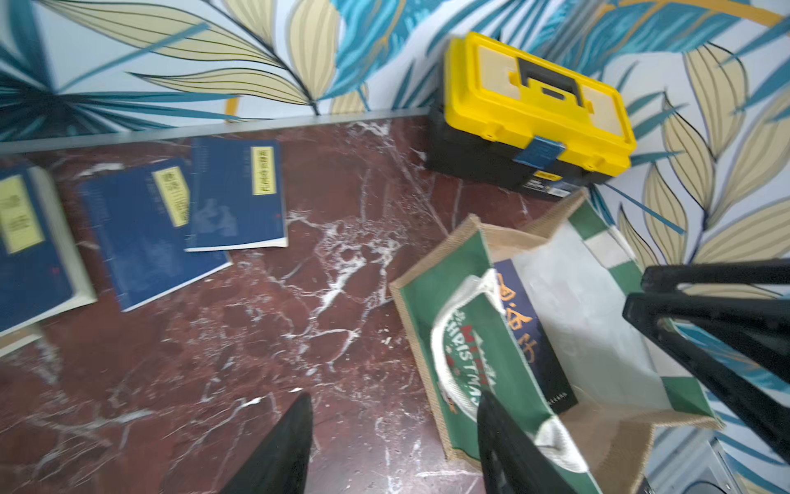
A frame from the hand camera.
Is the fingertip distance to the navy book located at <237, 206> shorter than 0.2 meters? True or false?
false
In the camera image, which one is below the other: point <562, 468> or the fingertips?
point <562, 468>
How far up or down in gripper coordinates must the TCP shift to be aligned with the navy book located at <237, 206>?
0.052 meters down
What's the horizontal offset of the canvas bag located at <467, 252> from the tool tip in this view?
0.073 meters to the right
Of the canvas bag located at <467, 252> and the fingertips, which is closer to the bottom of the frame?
the fingertips
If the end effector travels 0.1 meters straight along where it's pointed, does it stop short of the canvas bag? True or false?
true
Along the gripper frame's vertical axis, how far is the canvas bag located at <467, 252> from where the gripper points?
0.042 meters down
